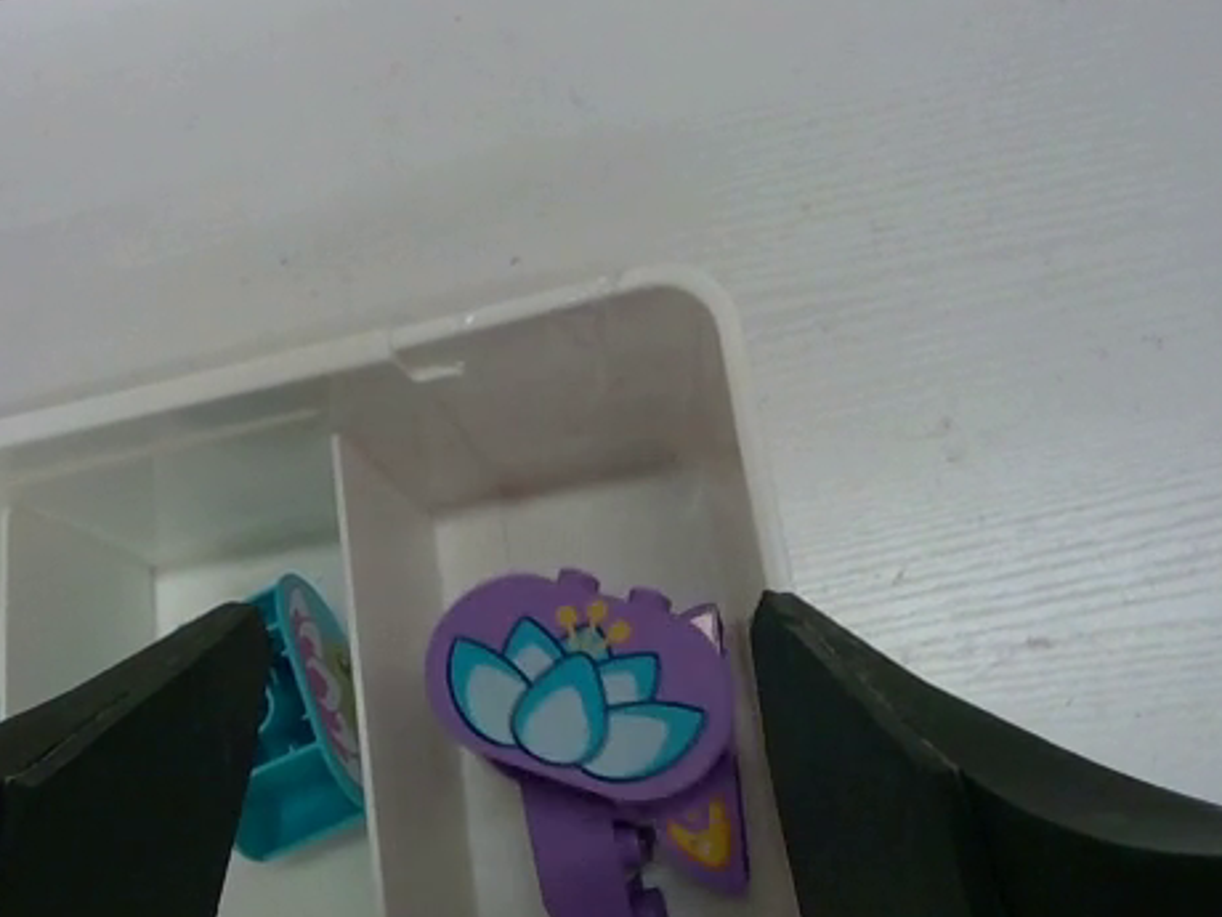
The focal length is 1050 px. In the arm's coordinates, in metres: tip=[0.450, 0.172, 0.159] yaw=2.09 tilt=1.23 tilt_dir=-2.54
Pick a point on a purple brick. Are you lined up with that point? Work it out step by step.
Purple brick: at (580, 732)
Going straight down, the gripper lands at: (594, 689)
Error right in the picture ~ -0.002 m
Error up in the picture ~ -0.008 m
Picture right, in the arm's axes = (cos(yaw), sin(yaw)) = (cos(2.09), sin(2.09)) = (-0.496, 0.868)
Picture up, in the arm's axes = (-sin(yaw), cos(yaw)) = (-0.868, -0.496)
Move = error right * picture right + error up * picture up = -0.002 * (-0.496, 0.868) + (-0.008) * (-0.868, -0.496) = (0.008, 0.002) m
New position = tip + move = (0.450, 0.172) + (0.008, 0.002) = (0.458, 0.174) m
Distance to move = sqrt(0.008**2 + 0.002**2) = 0.008 m
Lined up (within 0.02 m)? 0.008 < 0.02, so yes
